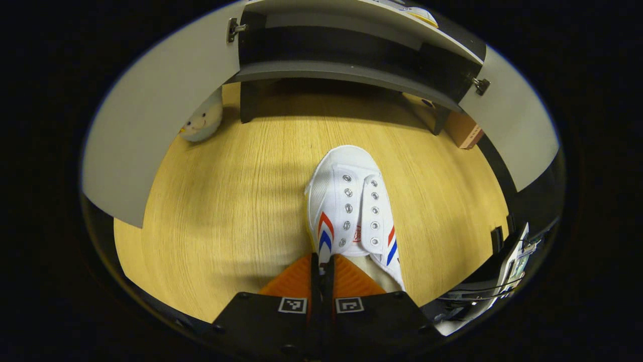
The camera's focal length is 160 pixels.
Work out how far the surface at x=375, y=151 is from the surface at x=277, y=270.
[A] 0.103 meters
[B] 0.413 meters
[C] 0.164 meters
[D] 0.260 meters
[D] 0.260 meters
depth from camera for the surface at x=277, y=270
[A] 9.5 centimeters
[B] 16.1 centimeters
[B] 16.1 centimeters
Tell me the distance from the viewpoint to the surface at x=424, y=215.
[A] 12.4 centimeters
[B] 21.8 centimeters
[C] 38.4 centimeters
[B] 21.8 centimeters
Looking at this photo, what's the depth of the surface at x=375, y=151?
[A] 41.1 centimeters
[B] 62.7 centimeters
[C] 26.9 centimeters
[C] 26.9 centimeters
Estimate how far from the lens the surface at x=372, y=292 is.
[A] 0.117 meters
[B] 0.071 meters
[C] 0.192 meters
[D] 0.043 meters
[B] 0.071 meters
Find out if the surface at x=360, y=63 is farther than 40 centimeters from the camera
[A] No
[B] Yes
[A] No
